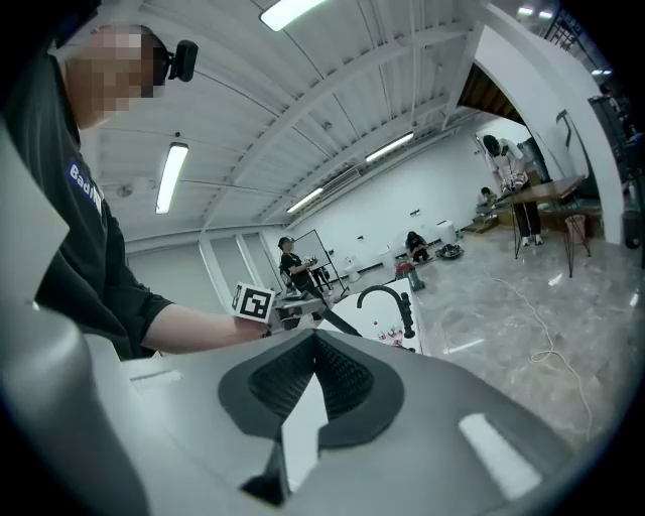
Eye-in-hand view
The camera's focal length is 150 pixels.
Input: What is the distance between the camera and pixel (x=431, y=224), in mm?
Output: Roughly 3745mm
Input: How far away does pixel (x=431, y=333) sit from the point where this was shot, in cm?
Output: Roughly 117.3cm
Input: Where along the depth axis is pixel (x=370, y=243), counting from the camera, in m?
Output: Roughly 4.650m
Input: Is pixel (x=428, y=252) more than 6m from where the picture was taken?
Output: No
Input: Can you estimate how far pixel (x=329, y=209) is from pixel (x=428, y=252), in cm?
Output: Roughly 331.0cm
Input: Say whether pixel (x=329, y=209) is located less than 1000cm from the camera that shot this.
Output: Yes
